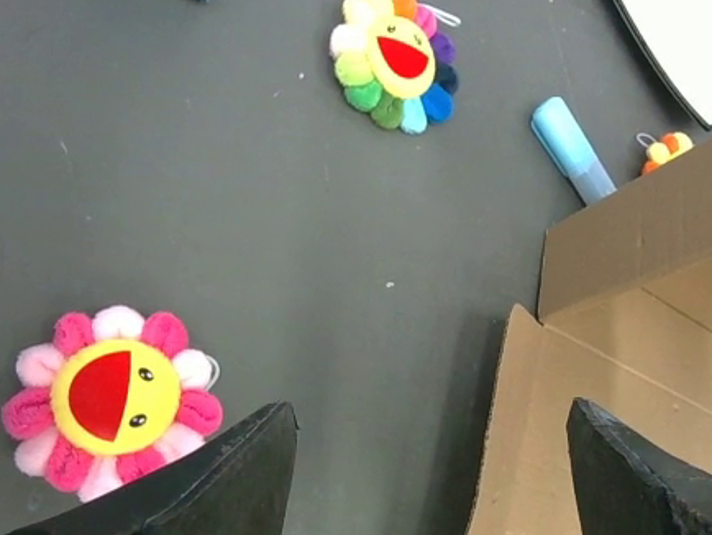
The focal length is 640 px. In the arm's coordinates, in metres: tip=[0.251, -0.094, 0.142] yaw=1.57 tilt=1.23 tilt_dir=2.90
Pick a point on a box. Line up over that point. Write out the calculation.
Box: at (680, 366)
Going straight down, the gripper lands at: (250, 458)
Offset right in the picture ~ 0.275 m
Offset up in the picture ~ 0.072 m
Picture right, in the arm's axes = (cos(yaw), sin(yaw)) = (cos(1.57), sin(1.57)) = (0.001, 1.000)
Picture up, in the arm's axes = (-sin(yaw), cos(yaw)) = (-1.000, 0.001)
Move = offset right * picture right + offset up * picture up = 0.275 * (0.001, 1.000) + 0.072 * (-1.000, 0.001) = (-0.072, 0.275) m
Goal = tip + move = (0.251, -0.094) + (-0.072, 0.275) = (0.179, 0.181) m
Length of the move = sqrt((-0.072)**2 + 0.275**2) = 0.284 m
Lined up before the move (within 0.02 m)? 0.284 >= 0.02, so no
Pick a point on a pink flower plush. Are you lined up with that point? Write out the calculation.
Pink flower plush: at (110, 401)
Going straight down, the gripper lands at: (250, 458)
Offset right in the picture ~ -0.055 m
Offset up in the picture ~ 0.015 m
Picture right, in the arm's axes = (cos(yaw), sin(yaw)) = (cos(1.57), sin(1.57)) = (0.001, 1.000)
Picture up, in the arm's axes = (-sin(yaw), cos(yaw)) = (-1.000, 0.001)
Move = offset right * picture right + offset up * picture up = -0.055 * (0.001, 1.000) + 0.015 * (-1.000, 0.001) = (-0.015, -0.055) m
Goal = tip + move = (0.251, -0.094) + (-0.015, -0.055) = (0.236, -0.149) m
Length of the move = sqrt((-0.015)**2 + (-0.055)**2) = 0.057 m
Lined up (within 0.02 m)? 0.057 >= 0.02, so no
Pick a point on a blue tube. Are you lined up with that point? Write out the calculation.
Blue tube: at (568, 146)
Going straight down, the gripper lands at: (250, 458)
Offset right in the picture ~ 0.167 m
Offset up in the picture ~ 0.186 m
Picture right, in the arm's axes = (cos(yaw), sin(yaw)) = (cos(1.57), sin(1.57)) = (0.001, 1.000)
Picture up, in the arm's axes = (-sin(yaw), cos(yaw)) = (-1.000, 0.001)
Move = offset right * picture right + offset up * picture up = 0.167 * (0.001, 1.000) + 0.186 * (-1.000, 0.001) = (-0.186, 0.167) m
Goal = tip + move = (0.251, -0.094) + (-0.186, 0.167) = (0.065, 0.073) m
Length of the move = sqrt((-0.186)**2 + 0.167**2) = 0.250 m
Lined up (within 0.02 m)? 0.250 >= 0.02, so no
